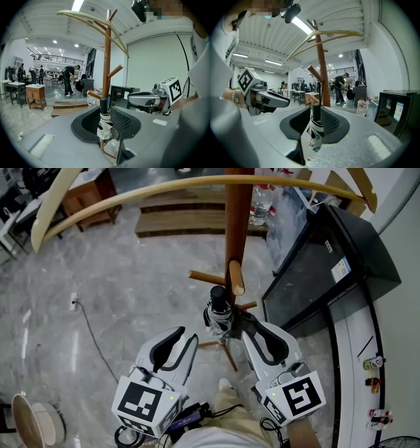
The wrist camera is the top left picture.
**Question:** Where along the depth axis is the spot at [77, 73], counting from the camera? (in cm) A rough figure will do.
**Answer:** From the lens, the spot at [77, 73] is about 528 cm away.

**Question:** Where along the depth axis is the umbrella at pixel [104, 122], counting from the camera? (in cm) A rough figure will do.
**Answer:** From the lens, the umbrella at pixel [104, 122] is about 19 cm away.

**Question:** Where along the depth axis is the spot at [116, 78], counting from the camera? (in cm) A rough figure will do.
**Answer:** From the lens, the spot at [116, 78] is about 163 cm away.

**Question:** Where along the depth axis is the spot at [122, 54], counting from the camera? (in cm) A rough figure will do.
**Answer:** From the lens, the spot at [122, 54] is about 147 cm away.

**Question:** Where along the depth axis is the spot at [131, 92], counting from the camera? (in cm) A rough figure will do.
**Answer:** From the lens, the spot at [131, 92] is about 58 cm away.

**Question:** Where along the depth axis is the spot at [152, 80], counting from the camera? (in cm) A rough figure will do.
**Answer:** From the lens, the spot at [152, 80] is about 99 cm away.

